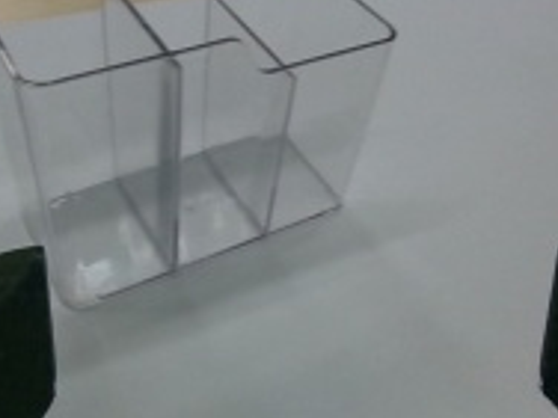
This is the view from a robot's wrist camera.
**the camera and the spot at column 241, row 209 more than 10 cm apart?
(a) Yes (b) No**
(a) Yes

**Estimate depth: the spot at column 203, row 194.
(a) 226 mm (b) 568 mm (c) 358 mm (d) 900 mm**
(a) 226 mm

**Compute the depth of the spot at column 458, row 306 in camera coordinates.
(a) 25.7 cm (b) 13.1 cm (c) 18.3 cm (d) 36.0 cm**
(a) 25.7 cm

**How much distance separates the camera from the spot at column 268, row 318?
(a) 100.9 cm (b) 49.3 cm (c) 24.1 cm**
(c) 24.1 cm

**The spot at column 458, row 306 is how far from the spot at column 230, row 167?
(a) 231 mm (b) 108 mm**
(b) 108 mm

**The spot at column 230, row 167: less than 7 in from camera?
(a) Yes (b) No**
(b) No

